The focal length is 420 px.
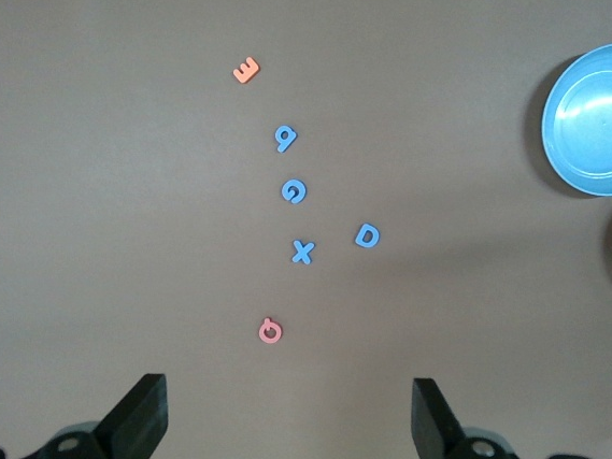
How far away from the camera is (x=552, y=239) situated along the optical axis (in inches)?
23.44

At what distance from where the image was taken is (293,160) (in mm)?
585

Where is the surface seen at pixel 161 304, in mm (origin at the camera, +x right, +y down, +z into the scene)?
(-212, 111, 616)

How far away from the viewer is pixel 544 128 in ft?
1.831

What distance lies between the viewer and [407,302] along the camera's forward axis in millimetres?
610

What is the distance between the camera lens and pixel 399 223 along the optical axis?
595 millimetres

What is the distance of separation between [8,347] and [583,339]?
871 millimetres

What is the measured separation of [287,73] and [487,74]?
27.3 centimetres

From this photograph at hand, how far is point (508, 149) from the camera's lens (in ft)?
1.901

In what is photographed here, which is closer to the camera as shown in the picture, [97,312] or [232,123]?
[232,123]

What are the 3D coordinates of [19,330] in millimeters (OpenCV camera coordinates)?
(-427, 151, 624)

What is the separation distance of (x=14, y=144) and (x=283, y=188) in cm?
37.8

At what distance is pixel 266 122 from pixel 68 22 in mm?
291

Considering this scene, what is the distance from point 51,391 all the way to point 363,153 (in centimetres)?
59.2

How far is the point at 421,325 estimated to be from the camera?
0.615 meters

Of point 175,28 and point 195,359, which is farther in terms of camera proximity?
point 195,359

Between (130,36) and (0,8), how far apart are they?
0.170 m

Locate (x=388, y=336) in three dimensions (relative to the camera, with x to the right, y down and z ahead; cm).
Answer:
(12.4, 16.1, 61.8)

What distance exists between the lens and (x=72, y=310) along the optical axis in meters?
0.619

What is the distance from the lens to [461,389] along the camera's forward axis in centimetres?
62.8
